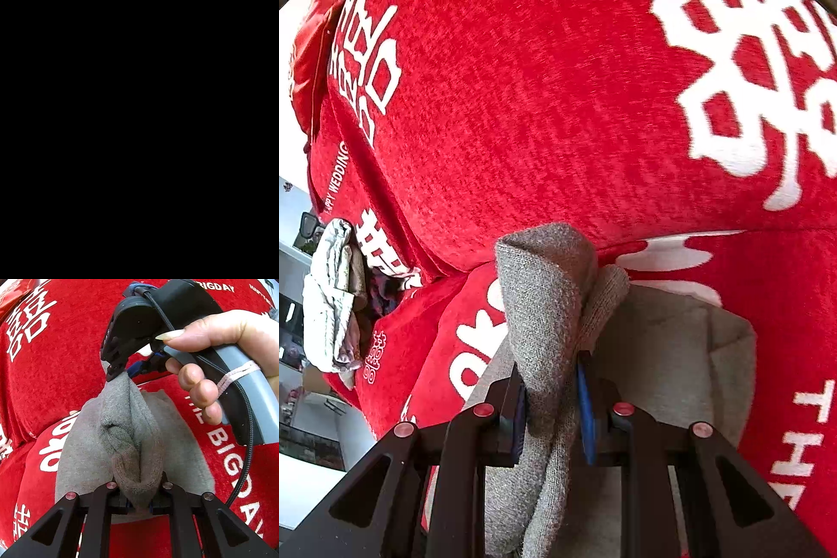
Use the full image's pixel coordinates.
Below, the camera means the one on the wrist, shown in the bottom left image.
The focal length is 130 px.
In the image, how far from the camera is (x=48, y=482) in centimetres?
22.3

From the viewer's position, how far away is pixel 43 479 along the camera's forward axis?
0.763 ft

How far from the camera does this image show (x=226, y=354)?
6.3cm

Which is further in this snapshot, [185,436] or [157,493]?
[185,436]

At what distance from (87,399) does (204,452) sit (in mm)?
342

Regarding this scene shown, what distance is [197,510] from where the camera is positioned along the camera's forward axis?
61mm

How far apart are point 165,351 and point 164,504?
4.77 inches

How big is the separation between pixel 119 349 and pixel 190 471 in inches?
6.41

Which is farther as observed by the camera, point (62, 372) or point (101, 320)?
point (62, 372)

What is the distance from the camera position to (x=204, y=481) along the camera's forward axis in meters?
0.128

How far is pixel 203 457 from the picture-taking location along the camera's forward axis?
15.1 centimetres

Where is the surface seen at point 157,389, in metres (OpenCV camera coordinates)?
(0.050, -0.082, 0.357)

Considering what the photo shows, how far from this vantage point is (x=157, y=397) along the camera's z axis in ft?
0.923

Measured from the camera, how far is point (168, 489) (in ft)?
0.245

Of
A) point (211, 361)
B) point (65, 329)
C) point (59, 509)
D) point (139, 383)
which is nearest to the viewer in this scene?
point (59, 509)

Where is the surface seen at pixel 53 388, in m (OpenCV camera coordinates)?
(-0.249, -0.091, 0.322)

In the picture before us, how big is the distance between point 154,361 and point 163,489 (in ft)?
0.496
